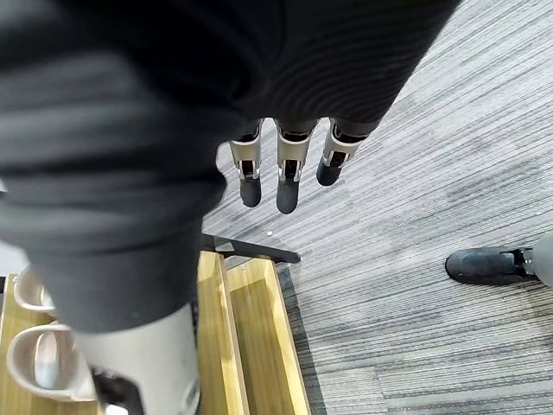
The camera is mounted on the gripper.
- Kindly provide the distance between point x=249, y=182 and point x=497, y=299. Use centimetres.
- 54.1 cm
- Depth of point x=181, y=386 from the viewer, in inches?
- 2.7 in
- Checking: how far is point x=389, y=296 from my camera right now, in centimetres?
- 56.3 cm
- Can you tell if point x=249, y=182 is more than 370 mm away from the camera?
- no
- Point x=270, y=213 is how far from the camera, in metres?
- 0.809 m
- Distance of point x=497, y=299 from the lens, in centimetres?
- 45.9 cm
